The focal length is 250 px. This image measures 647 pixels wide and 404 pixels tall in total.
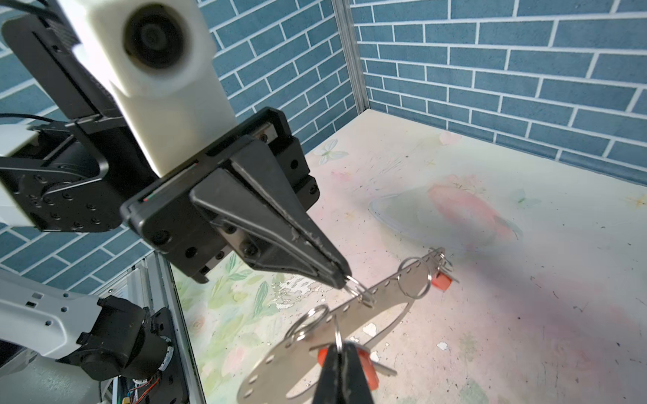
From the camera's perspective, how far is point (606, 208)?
1.203 ft

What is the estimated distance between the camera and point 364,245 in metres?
0.472

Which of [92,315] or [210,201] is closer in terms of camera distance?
[210,201]

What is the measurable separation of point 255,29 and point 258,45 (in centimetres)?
3.0

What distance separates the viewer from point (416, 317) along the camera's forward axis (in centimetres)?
35.5

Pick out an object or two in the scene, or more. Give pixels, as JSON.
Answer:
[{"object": "orange-tagged key", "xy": [367, 361]}, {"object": "keyring", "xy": [338, 335]}]

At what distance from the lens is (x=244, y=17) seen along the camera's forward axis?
60.0cm

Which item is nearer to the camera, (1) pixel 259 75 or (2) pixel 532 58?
(2) pixel 532 58

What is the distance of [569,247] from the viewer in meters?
0.347

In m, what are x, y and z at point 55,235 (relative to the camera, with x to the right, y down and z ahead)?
(-0.557, 0.066, 0.558)

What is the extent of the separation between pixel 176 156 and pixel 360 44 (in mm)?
762

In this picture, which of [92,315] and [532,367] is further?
[92,315]

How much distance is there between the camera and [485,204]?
1.455 ft

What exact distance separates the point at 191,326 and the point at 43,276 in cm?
36.9

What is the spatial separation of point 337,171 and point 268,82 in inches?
11.22

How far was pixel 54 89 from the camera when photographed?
14.7 cm

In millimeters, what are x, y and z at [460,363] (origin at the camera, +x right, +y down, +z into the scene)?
(175, 194, 301)

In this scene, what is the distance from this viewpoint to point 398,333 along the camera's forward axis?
1.144ft
